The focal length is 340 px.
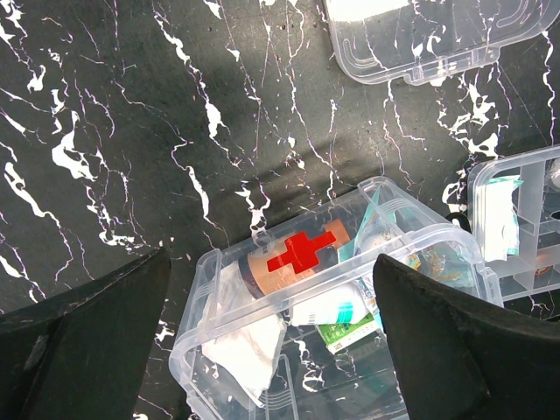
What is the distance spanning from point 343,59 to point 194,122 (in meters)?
0.131

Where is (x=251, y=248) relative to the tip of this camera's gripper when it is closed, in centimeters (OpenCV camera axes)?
(-1.8, 1.5, 16.4)

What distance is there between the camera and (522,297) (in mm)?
386

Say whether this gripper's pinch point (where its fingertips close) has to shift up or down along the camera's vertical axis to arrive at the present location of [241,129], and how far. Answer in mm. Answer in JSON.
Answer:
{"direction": "up", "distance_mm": 89}

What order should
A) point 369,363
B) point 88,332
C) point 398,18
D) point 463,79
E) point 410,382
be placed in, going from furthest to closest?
point 369,363 → point 463,79 → point 398,18 → point 410,382 → point 88,332

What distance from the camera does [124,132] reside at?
0.282 meters

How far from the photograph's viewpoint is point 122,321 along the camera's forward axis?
103 millimetres

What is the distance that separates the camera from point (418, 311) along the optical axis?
0.328ft

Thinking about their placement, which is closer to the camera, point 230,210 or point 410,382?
point 410,382

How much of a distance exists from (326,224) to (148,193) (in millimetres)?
160

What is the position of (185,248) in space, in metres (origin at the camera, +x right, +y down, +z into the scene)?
(-0.084, 0.035, 0.329)

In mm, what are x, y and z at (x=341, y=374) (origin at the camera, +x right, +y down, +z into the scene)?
(83, 196, 414)

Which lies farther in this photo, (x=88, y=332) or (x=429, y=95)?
(x=429, y=95)

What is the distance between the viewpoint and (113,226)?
31.4cm

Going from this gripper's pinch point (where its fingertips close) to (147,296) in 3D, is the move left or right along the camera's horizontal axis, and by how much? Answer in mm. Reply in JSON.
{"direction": "left", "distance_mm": 43}

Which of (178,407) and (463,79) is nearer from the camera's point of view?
(463,79)

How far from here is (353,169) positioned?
0.311 meters

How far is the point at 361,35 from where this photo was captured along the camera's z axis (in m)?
0.267

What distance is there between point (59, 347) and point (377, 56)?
0.285 meters

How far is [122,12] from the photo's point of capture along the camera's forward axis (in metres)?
0.249

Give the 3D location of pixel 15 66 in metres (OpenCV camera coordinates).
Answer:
(-0.195, -0.110, 0.257)

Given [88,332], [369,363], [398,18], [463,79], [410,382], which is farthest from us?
[369,363]

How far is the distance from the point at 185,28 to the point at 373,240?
0.685 ft

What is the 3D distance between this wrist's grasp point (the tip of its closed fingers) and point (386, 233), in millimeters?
114

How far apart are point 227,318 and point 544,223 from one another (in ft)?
1.115

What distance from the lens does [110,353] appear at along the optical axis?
9.7 cm
